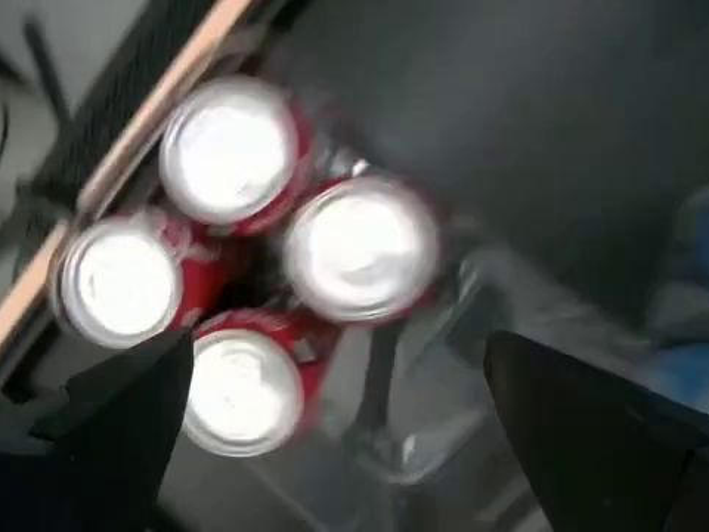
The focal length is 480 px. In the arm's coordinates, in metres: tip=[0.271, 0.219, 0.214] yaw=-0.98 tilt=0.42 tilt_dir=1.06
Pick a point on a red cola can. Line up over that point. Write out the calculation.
Red cola can: at (361, 246)
Where the gripper would land: (364, 327)
Offset right in the image: about -0.001 m
Offset up in the image: about 0.029 m
Image right, in the arm's axes = (cos(yaw), sin(yaw)) = (cos(-0.98), sin(-0.98)) = (0.557, -0.830)
Image up, in the arm's axes = (-sin(yaw), cos(yaw)) = (0.830, 0.557)
Move = offset right * image right + offset up * image up = -0.001 * (0.557, -0.830) + 0.029 * (0.830, 0.557) = (0.024, 0.017) m
Target = tip + move = (0.271, 0.219) + (0.024, 0.017) = (0.295, 0.236) m
Length of the move = sqrt(0.024^2 + 0.017^2) = 0.029 m
Lined up already (within 0.02 m)? 0.029 >= 0.02, so no
